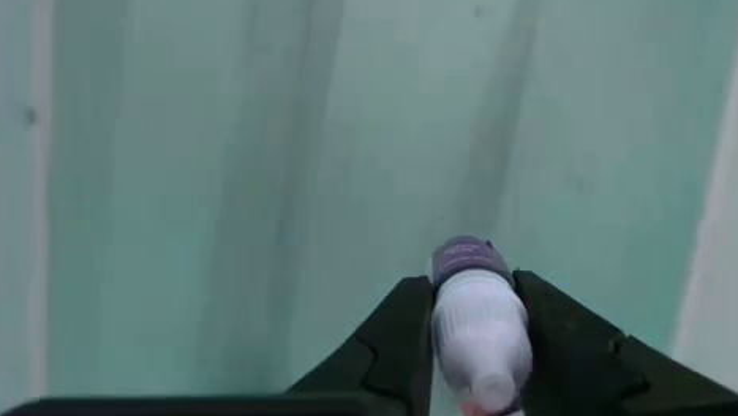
Relative to the camera, the surface at [301, 52] sits at a depth of 12.4 centimeters.
The range from the camera to the surface at [11, 62] is 12.1 centimeters.
The range from the camera to the surface at [106, 320] is 13.2 centimeters.
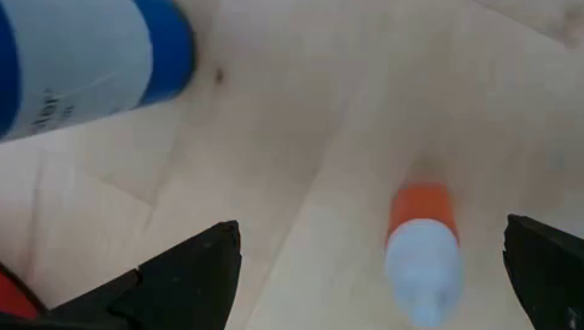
Relative to the camera, the surface at [351, 20] sits at a depth of 10.6 centimeters.
The range from the camera to the surface at [535, 237] is 8.4 centimeters.
The range from the camera to the surface at [359, 129] is 11.4 centimeters.
